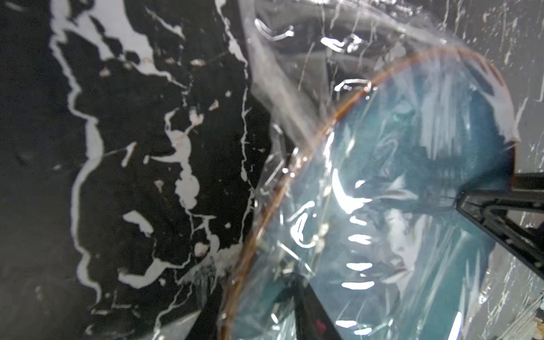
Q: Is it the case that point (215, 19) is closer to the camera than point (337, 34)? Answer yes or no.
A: Yes.
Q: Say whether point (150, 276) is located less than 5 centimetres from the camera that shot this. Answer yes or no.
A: No.
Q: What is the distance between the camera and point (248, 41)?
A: 7.6 centimetres.
